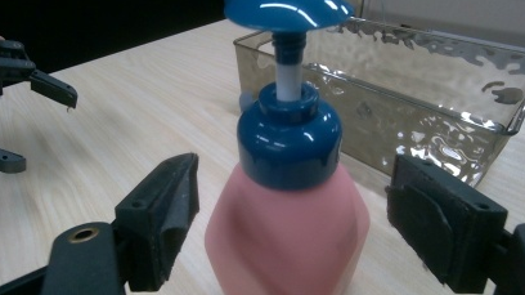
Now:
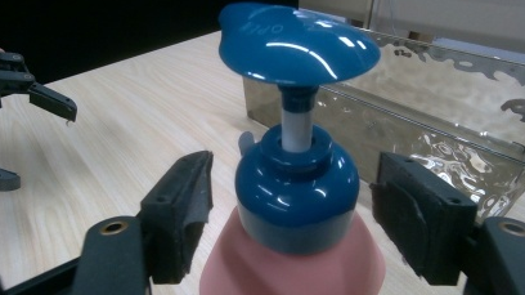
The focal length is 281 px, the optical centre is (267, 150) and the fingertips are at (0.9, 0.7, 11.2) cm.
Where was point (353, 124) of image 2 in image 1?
[344, 105]
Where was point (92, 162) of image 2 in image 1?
[93, 147]
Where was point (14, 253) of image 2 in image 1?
[24, 229]
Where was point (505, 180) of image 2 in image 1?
[480, 147]
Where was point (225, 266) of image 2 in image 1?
[227, 219]
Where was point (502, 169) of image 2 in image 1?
[478, 137]
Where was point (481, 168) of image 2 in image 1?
[459, 137]
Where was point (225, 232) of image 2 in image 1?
[227, 189]
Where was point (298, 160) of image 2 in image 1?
[290, 106]
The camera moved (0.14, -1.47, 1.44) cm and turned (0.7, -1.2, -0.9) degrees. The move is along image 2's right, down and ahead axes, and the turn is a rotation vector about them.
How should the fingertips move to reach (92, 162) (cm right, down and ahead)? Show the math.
In image 1: (93, 147)
Lens distortion: small
Corrected for the turn = (93, 147) rotated by (-0.7, 1.2, 0.9) degrees = (101, 148)
Parallax in y = 148 - 162 = -14 px
Pixels from centre = 148 - 150 = -2 px
Depth = (focal length × move down - pixels from centre × move ahead) / parallax = (281 × (-1.47) - (-2) × 1.44) / (-14) = (-413.07 - (-2.88)) / (-14) = -410.19 / (-14) = 29.3 cm
Right of the camera ≈ -18.5 cm
Down from the camera ≈ 1.3 cm
From the fingertips = (right, down, depth) - fingertips = (-18.5, 1.3, 29.3) - (0.9, 0.7, 11.2) = (-19.4, 0.6, 18.1) cm
If I closed now, would that point be between the fingertips? no
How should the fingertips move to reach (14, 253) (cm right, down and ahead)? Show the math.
In image 1: (24, 229)
Lens distortion: small
Corrected for the turn = (24, 229) rotated by (-0.7, 1.2, 0.9) degrees = (32, 228)
Parallax in y = 228 - 253 = -25 px
Pixels from centre = 228 - 150 = 78 px
Depth = (focal length × move down - pixels from centre × move ahead) / parallax = (281 × (-1.47) - 78 × 1.44) / (-25) = (-413.07 - 112.32) / (-25) = -525.39 / (-25) = 21.0 cm
Right of the camera = (x - centre x) × depth / focal length = (14 - 267) × 21.0 / 281 = -18.9 cm
Down from the camera = (y - centre y) × depth / focal length = (253 - 150) × 21.0 / 281 = 7.7 cm
From the fingertips = (right, down, depth) - fingertips = (-18.9, 7.7, 21.0) - (0.9, 0.7, 11.2) = (-19.8, 7.0, 9.8) cm
If I closed now, would that point be between the fingertips? no
